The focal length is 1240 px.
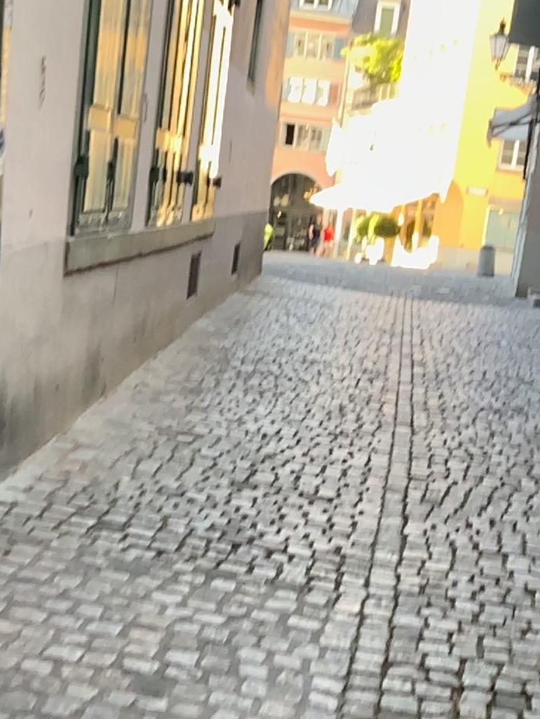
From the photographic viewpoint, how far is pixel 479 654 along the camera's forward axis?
3.44 metres

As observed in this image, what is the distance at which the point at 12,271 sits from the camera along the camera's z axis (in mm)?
4483

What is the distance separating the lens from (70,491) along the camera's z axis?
455 cm

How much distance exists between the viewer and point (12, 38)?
13.8 ft

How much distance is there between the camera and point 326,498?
16.1 feet

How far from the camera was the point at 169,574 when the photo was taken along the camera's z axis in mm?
3865

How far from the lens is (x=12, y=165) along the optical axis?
14.3 feet

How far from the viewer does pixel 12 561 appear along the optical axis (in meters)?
3.75
